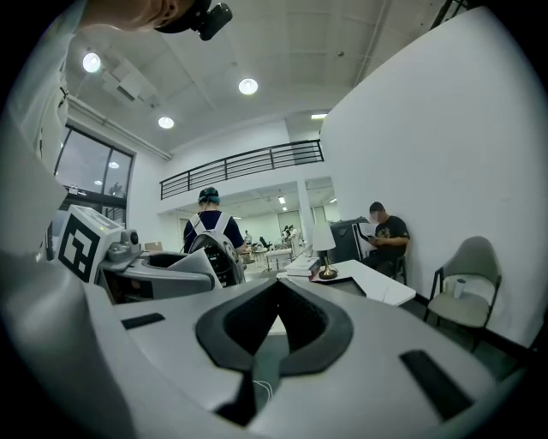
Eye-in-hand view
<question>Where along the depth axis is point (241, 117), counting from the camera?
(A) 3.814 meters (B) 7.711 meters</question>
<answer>(A) 3.814 meters</answer>
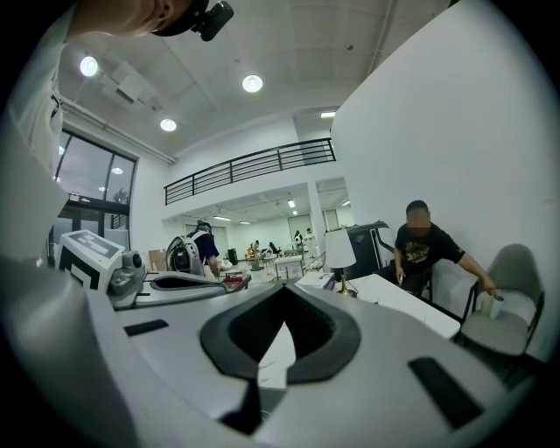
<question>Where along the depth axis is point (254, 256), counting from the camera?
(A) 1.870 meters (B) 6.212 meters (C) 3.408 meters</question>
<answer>(B) 6.212 meters</answer>
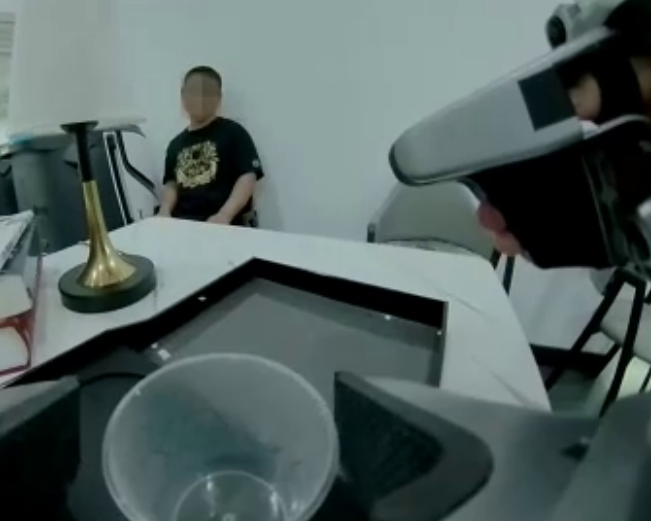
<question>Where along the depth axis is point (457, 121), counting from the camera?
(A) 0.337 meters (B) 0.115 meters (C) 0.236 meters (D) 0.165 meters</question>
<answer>(B) 0.115 meters</answer>
